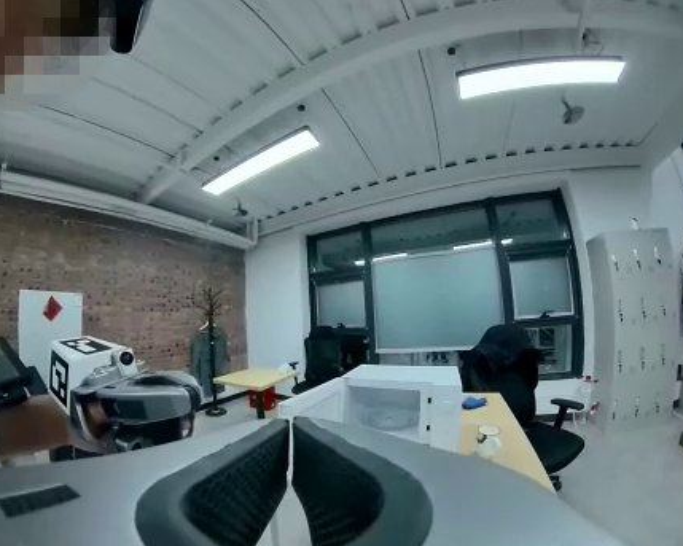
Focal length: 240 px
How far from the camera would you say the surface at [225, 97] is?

152 cm

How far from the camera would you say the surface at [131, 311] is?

212 cm

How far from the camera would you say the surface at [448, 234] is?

327 cm

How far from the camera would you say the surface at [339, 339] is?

305 cm

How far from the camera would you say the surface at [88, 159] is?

152 cm

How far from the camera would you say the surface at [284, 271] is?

373 cm

